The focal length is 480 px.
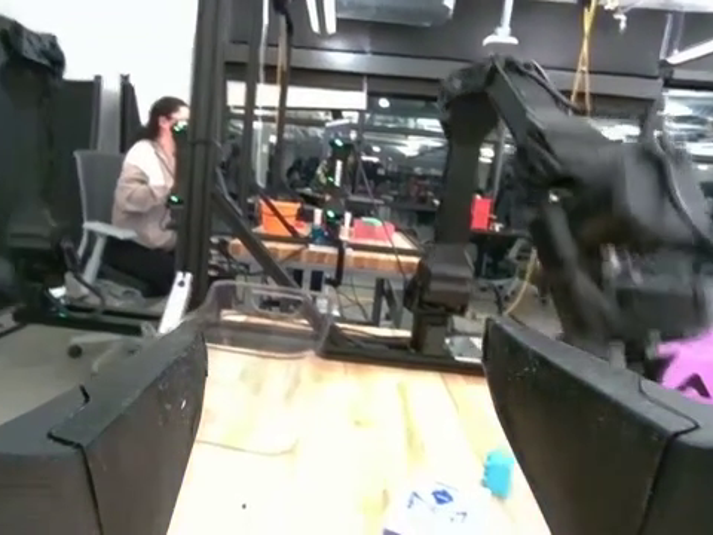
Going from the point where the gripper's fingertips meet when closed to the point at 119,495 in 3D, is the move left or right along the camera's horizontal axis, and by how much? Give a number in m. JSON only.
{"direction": "left", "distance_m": 0.032}

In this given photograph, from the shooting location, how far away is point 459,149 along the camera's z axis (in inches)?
25.71

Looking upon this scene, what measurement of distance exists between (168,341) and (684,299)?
0.372m

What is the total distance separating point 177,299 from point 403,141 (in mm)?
4044

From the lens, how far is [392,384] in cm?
66.0

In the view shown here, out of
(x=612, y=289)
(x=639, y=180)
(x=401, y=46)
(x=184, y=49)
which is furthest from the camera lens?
(x=401, y=46)

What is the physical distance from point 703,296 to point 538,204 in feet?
0.436

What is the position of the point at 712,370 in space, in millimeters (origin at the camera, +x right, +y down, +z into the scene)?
(352, 103, 514)

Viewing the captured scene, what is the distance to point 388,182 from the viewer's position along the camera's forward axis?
4500 mm

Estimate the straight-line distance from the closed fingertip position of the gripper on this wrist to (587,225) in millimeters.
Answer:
320

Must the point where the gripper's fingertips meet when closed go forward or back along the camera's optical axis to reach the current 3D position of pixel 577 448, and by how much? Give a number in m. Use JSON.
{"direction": "back", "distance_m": 0.030}

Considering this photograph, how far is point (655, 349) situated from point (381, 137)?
425.8 centimetres

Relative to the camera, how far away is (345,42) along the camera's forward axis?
438.1cm

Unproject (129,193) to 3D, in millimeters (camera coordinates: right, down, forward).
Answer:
(-1029, -334, 2103)

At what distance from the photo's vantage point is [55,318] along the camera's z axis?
70.1 centimetres

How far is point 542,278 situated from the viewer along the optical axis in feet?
1.403

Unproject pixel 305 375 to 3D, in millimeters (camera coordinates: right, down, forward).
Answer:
(-71, 146, 654)

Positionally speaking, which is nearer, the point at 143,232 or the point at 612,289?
the point at 612,289

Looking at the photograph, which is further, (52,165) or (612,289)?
(52,165)

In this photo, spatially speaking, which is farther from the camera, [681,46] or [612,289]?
[681,46]

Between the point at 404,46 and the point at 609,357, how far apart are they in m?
4.528

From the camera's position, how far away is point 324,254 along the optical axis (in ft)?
5.591

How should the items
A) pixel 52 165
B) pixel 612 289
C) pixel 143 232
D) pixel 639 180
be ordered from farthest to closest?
pixel 143 232, pixel 52 165, pixel 612 289, pixel 639 180

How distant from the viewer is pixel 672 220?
0.340 m

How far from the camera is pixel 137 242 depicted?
2161mm

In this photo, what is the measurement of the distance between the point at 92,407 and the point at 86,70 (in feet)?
14.310

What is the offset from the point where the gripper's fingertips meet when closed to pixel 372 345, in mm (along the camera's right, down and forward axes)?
(22, 101, 636)
